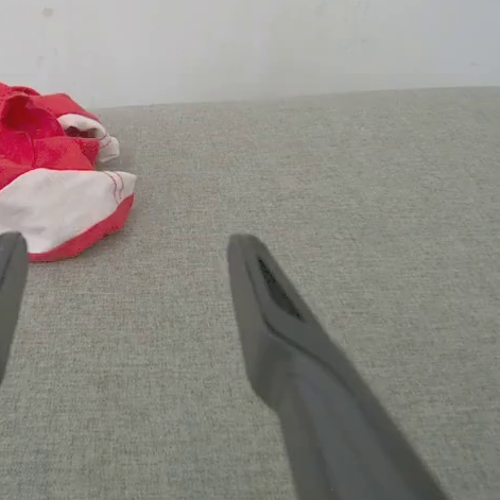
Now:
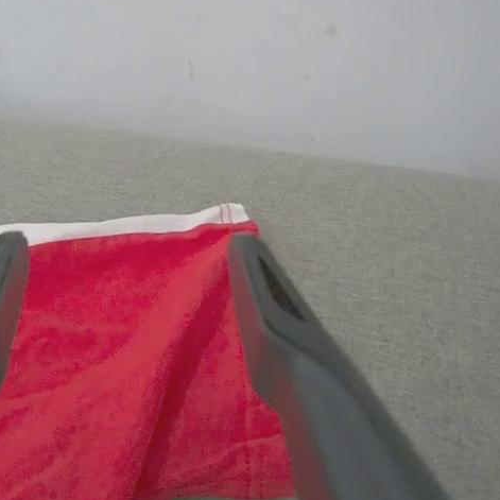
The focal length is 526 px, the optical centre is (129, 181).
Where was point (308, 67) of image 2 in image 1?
[46, 27]
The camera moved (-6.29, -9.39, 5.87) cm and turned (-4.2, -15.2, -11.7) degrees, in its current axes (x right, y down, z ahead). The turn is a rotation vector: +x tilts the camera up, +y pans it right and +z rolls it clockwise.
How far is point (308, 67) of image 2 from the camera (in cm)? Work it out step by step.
In image 1: (46, 27)
Lens distortion: small
Without the rotation = (46, 27) rotated by (4.2, 15.2, 11.7) degrees = (223, -16)
Shift in x = 223 - 308 = -85 px
Pixels from centre = 223 - 129 = 94 px
Depth = (focal length * move right - pixels from centre * move ahead) / shift = (526 * (-6.29) - 94 * 5.87) / (-85) = (-3308.54 - 551.78) / (-85) = -3860.32 / (-85) = 45.4 cm
